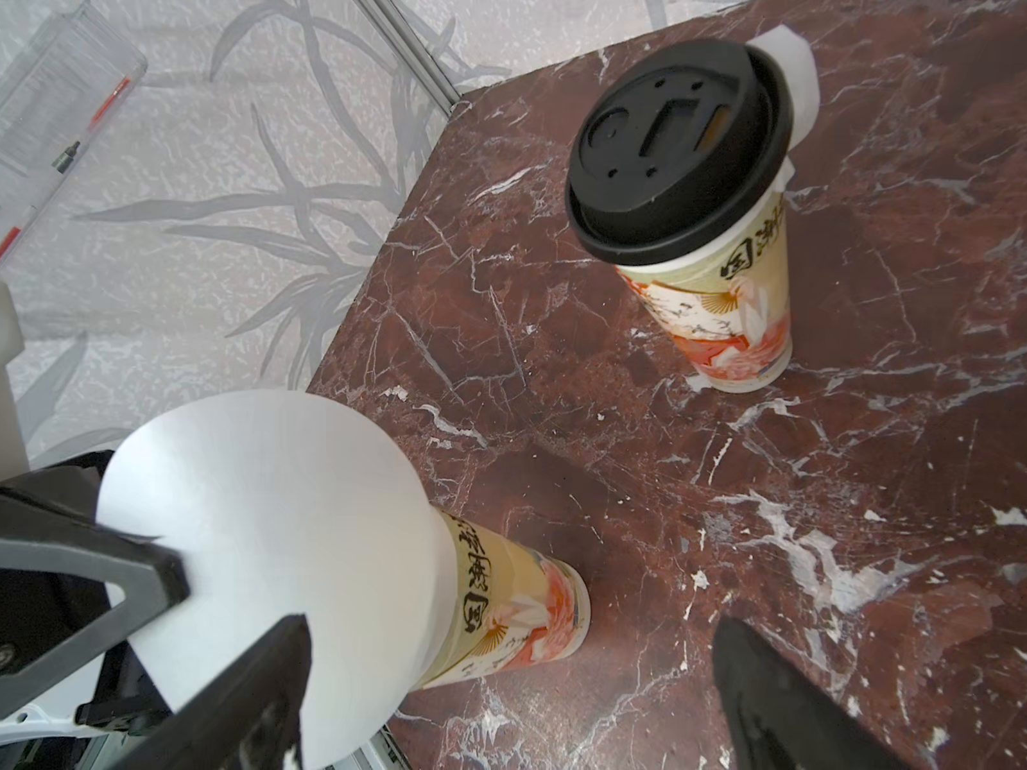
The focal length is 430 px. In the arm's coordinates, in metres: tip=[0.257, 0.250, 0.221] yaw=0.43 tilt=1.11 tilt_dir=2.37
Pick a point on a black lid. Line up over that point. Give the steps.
Black lid: at (685, 135)
Spot straight below the gripper: (730, 650)
Offset right in the image ≈ 0.061 m (measured in the arm's xy plane; from this camera angle, the point appears left of the landing spot)
Offset up in the image ≈ 0.151 m
Image right, in the arm's axes = (cos(yaw), sin(yaw)) = (cos(0.43), sin(0.43)) = (0.909, 0.417)
Image up, in the arm's axes = (-sin(yaw), cos(yaw)) = (-0.417, 0.909)
Move = offset right * image right + offset up * image up = 0.061 * (0.909, 0.417) + 0.151 * (-0.417, 0.909) = (-0.008, 0.163) m
Goal = tip + move = (0.257, 0.250) + (-0.008, 0.163) = (0.249, 0.413) m
Distance to move = sqrt((-0.008)^2 + 0.163^2) = 0.163 m
Already lined up (within 0.02 m)? 0.163 >= 0.02, so no
